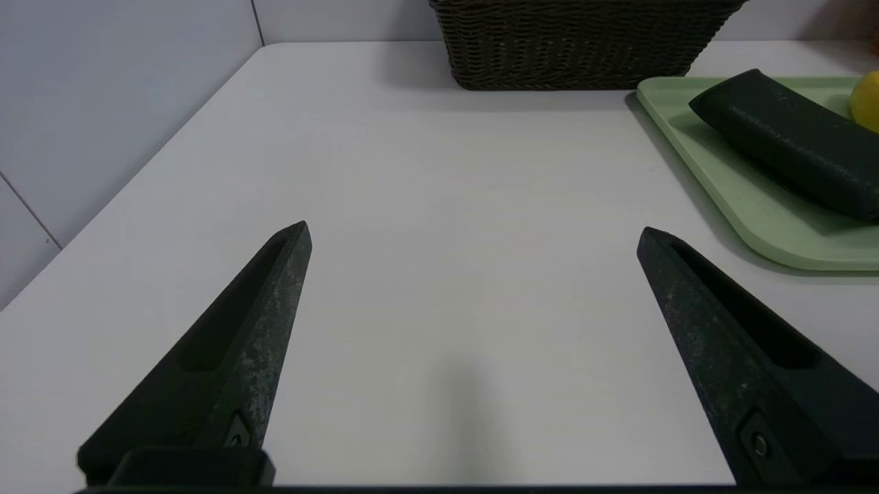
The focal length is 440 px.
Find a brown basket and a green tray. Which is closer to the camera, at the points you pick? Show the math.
Brown basket: pixel (523, 43), depth ≈ 40.4 cm
Green tray: pixel (807, 237), depth ≈ 27.0 cm
Depths: 27.0 < 40.4
Answer: green tray
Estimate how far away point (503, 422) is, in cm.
18.8
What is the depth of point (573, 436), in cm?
18.3
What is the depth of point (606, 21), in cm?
38.3
